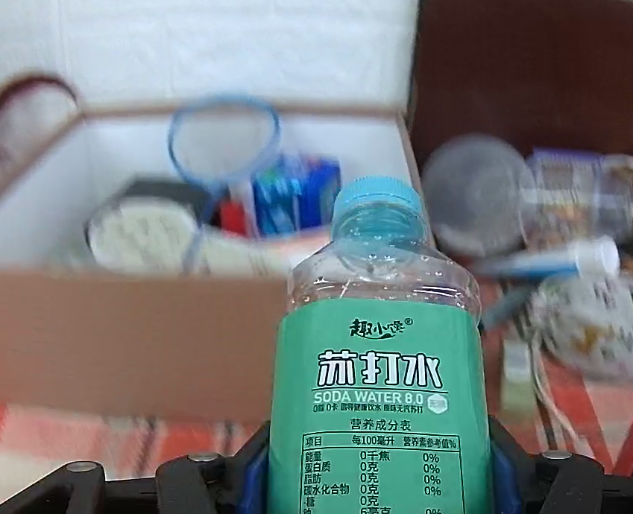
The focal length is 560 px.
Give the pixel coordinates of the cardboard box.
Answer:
(116, 331)

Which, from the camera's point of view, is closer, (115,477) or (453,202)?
(115,477)

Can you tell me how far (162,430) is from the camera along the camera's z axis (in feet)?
1.088

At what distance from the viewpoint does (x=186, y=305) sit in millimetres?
278

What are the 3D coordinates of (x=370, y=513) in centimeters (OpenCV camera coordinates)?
(0.9, 4.4, 8.8)

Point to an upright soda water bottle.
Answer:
[382,405]

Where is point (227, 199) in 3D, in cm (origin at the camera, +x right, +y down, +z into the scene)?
(-7.7, -5.0, 47.6)

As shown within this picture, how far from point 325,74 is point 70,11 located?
0.810 ft

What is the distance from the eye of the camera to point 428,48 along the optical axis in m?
0.438

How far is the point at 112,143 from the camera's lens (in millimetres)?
506

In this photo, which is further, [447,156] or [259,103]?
[259,103]

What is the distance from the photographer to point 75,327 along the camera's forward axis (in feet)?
0.959

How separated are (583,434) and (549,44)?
0.316 m

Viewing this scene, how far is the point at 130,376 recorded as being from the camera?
313mm

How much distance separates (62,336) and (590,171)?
1.222ft

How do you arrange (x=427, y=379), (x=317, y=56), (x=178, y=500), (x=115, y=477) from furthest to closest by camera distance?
1. (x=317, y=56)
2. (x=115, y=477)
3. (x=427, y=379)
4. (x=178, y=500)

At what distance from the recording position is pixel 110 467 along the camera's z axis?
307mm

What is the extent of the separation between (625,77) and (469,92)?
0.479ft

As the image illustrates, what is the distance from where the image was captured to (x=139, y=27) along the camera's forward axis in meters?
0.453
